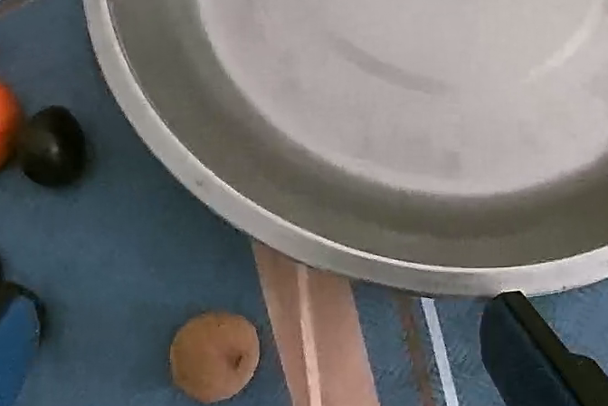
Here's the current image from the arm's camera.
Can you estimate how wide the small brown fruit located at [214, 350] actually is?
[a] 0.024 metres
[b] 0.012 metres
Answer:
[a]
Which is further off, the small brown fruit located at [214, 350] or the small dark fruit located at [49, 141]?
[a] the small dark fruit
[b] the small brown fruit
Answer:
[a]
